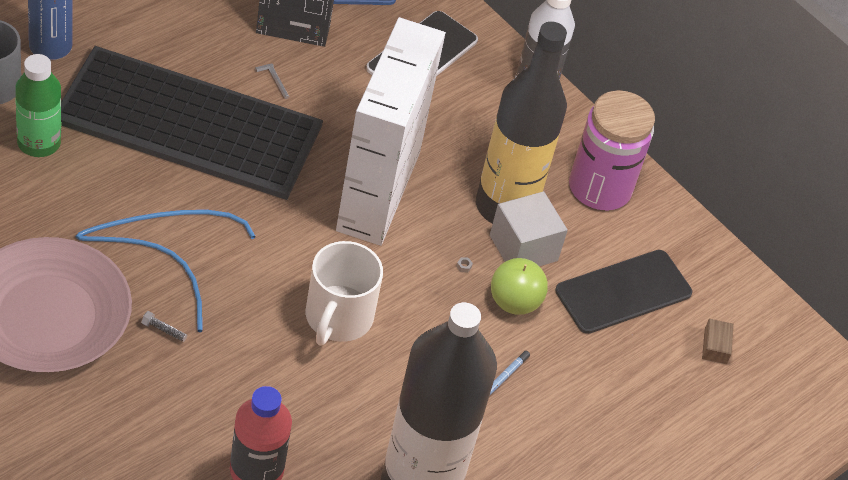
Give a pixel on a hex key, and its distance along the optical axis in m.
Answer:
(275,77), 2.479 m

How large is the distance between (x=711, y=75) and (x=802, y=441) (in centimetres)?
59.3

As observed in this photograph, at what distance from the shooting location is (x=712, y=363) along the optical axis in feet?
7.561

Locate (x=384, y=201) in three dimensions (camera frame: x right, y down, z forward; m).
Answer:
(-0.045, -0.044, 2.281)

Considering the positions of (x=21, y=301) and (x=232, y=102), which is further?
(x=232, y=102)

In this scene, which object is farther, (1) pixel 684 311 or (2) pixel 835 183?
(2) pixel 835 183

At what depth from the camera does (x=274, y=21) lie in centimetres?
250.7

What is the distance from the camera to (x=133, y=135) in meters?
2.375

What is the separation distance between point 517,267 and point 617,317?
139 mm

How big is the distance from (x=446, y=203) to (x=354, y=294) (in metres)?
0.187

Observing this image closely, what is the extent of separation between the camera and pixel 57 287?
7.336 ft

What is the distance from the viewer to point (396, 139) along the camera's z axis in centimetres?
219.7

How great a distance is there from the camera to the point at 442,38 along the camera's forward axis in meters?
2.269

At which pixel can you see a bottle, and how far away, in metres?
(261, 437), 2.037 metres

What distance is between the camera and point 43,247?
2248mm

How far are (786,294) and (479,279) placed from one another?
0.375 meters

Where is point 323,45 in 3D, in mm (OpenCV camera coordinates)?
(-128, -248, 2529)

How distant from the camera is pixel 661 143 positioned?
9.155 feet

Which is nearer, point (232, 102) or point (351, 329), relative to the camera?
point (351, 329)
